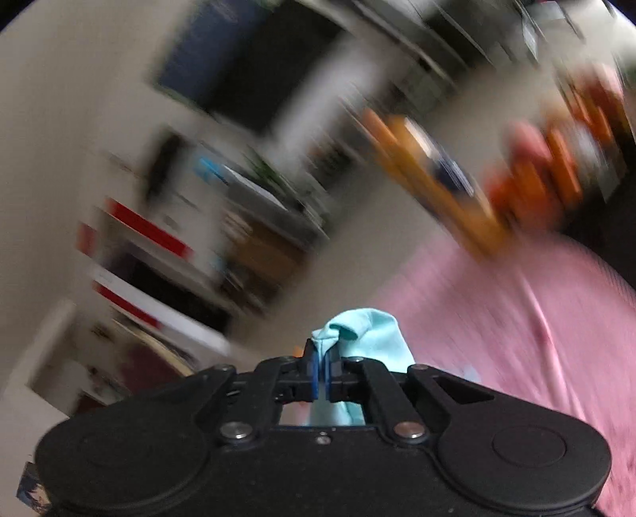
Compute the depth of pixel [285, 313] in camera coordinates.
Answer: 2.482 m
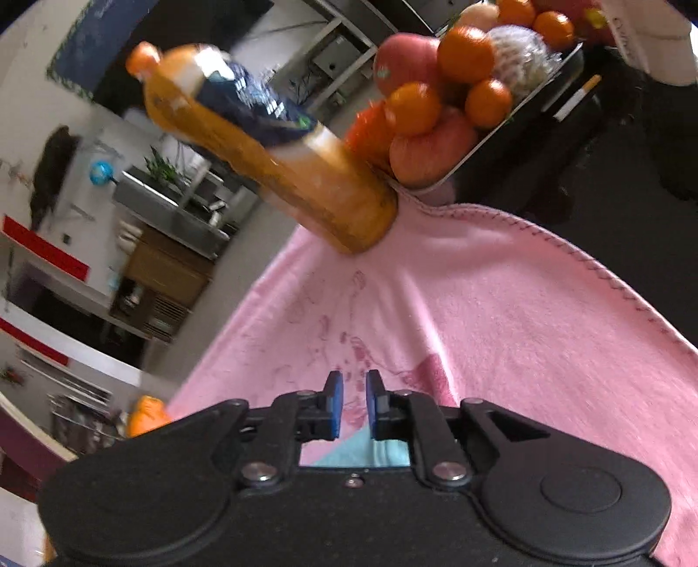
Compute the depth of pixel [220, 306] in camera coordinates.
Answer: 1.810 m
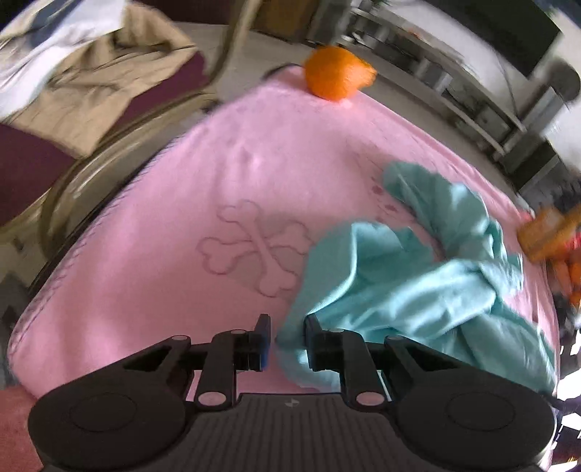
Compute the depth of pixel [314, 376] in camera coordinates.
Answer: 0.148 m
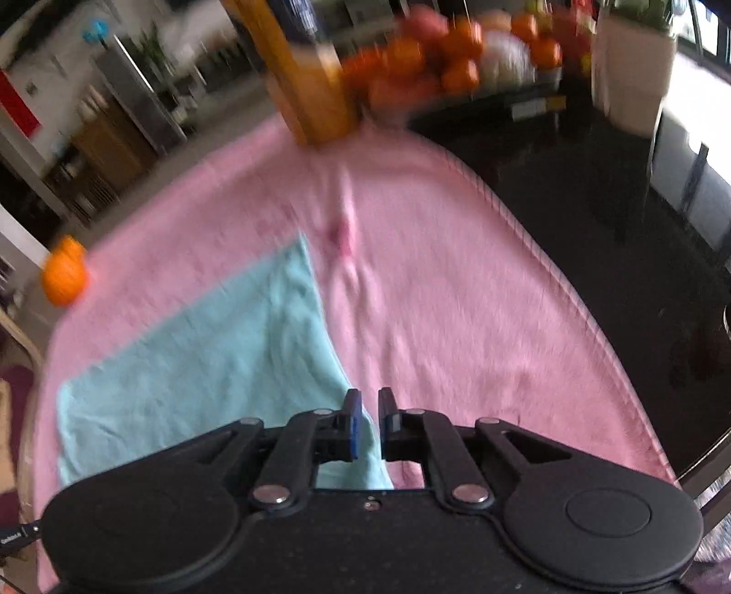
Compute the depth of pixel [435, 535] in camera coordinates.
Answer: 0.046 m
